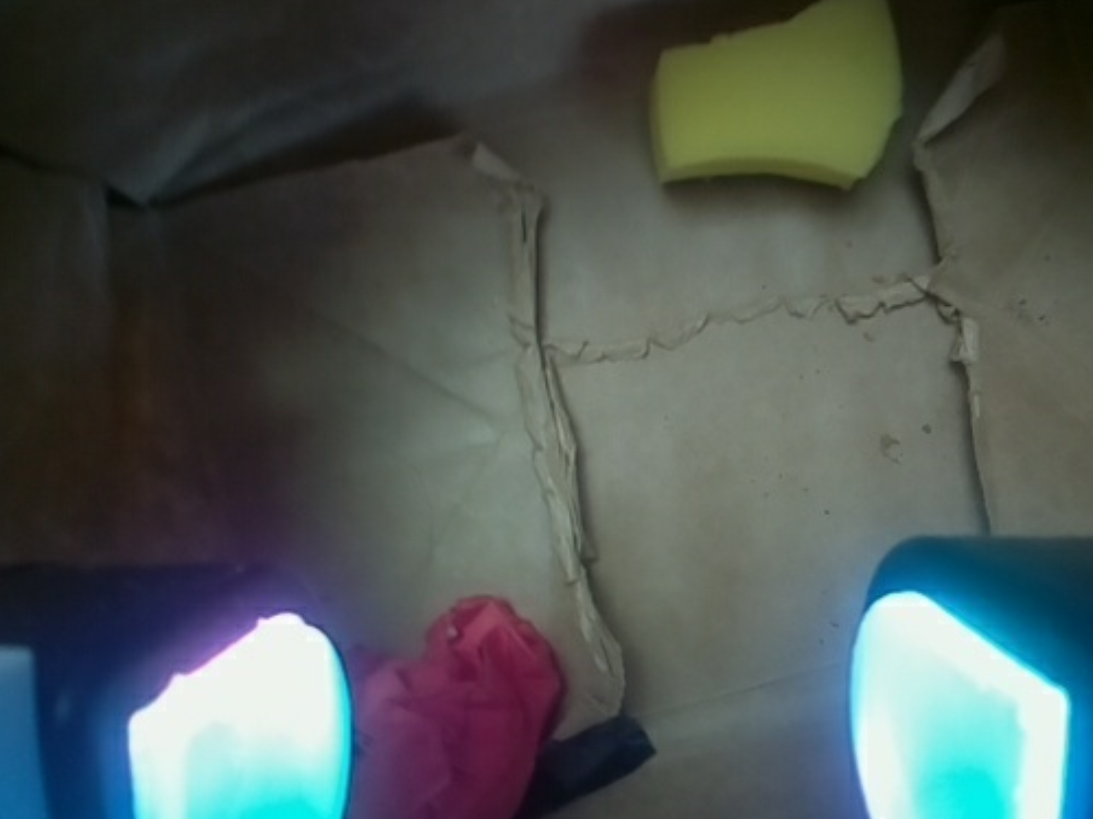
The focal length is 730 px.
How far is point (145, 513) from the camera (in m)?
0.175
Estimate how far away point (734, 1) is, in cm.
18.3
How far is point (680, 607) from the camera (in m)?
0.184
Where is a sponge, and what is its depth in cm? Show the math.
Location: (796, 97)
Endpoints: (653, 83), (901, 83)
Size in the image = 901 - 653 = 248 px
True size ≈ 5.7 cm
Depth = focal length × true size / size in the image = 730 × 5.7 / 248 = 16.8 cm
